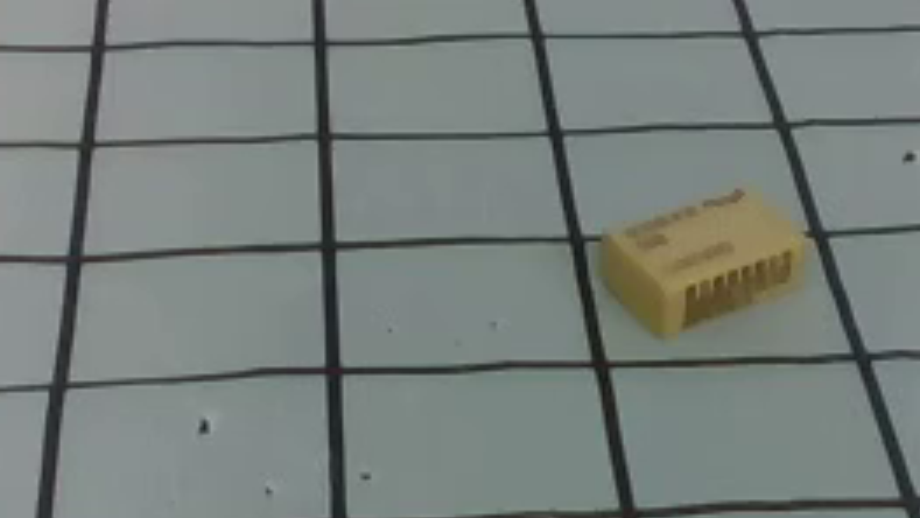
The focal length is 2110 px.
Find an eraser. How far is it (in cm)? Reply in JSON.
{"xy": [701, 260], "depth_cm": 41.1}
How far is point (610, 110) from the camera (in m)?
0.475
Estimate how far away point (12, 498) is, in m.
0.369
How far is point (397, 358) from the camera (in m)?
0.403
